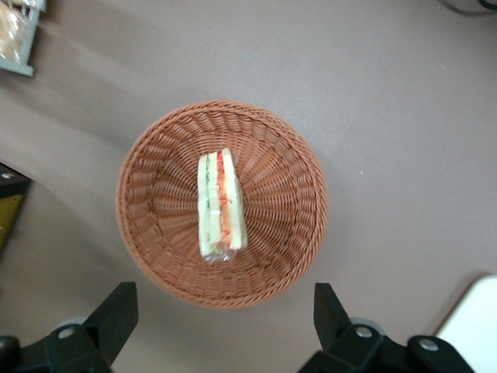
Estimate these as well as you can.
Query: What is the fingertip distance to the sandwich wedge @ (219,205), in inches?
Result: 8.4 in
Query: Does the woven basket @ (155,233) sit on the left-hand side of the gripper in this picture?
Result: yes
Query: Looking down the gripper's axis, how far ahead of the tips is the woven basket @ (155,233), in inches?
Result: 11.6 in
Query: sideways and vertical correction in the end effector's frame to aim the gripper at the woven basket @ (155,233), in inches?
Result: left: 5.2 in and down: 2.5 in
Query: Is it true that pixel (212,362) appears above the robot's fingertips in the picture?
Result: no
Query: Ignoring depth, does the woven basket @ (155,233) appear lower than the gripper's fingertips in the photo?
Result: no
